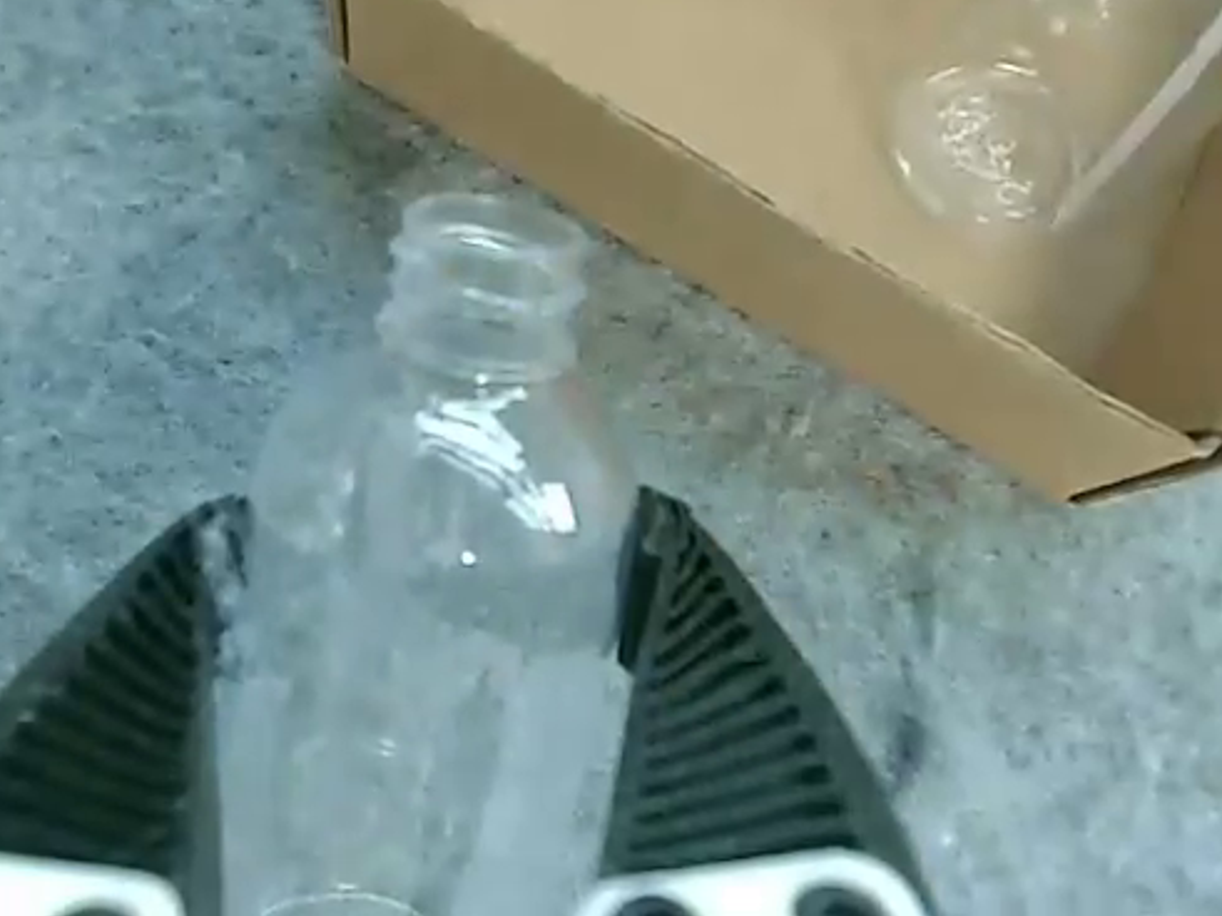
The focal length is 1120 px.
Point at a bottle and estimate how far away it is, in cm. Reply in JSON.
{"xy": [446, 491], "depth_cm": 13.1}
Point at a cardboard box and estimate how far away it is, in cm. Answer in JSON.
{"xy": [695, 113], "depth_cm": 20.9}
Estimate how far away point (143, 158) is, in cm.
19.9
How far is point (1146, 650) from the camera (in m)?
0.182
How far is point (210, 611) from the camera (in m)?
0.112
